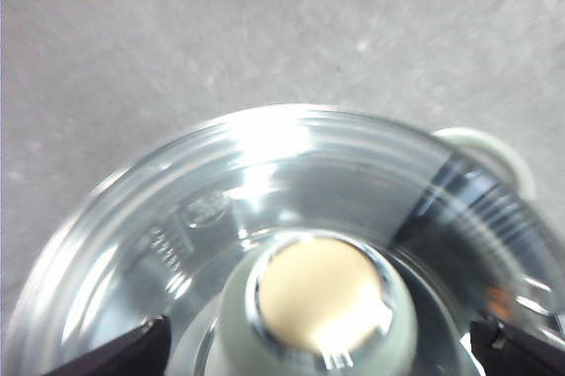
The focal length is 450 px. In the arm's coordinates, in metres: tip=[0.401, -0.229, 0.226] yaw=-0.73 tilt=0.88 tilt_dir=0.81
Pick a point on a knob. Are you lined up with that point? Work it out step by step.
Knob: pixel (316, 296)
Spot straight below the gripper: (322, 332)
Error right in the image ≈ -0.002 m
Error up in the image ≈ 0.011 m
Image right, in the arm's axes = (cos(yaw), sin(yaw)) = (cos(-0.73), sin(-0.73)) = (0.745, -0.667)
Image up, in the arm's axes = (-sin(yaw), cos(yaw)) = (0.667, 0.745)
Move = error right × image right + error up × image up = -0.002 × (0.745, -0.667) + 0.011 × (0.667, 0.745) = (0.006, 0.010) m
Target = tip + move = (0.401, -0.229) + (0.006, 0.010) = (0.407, -0.219) m
Length of the move = √(0.006² + 0.010²) = 0.012 m
Lined up (within 0.02 m)? 0.012 < 0.02, so yes
